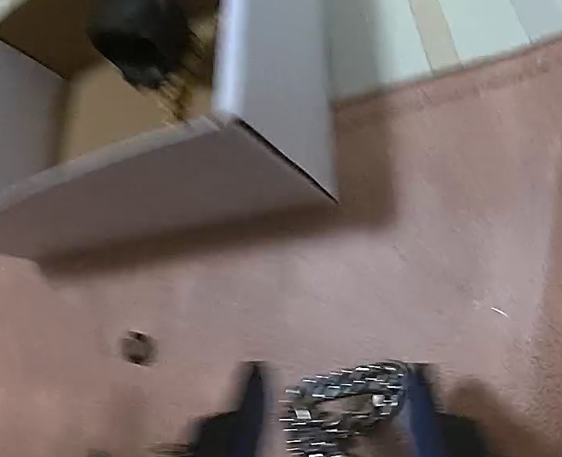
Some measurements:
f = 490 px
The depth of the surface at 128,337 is 8.1 inches.
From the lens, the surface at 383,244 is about 6.5 inches away.
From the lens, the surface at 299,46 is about 6.4 inches away.
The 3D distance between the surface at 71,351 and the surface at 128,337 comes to 1.7 inches.
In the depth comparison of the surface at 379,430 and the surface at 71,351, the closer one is the surface at 379,430.
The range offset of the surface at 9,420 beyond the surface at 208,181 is 3.4 inches.
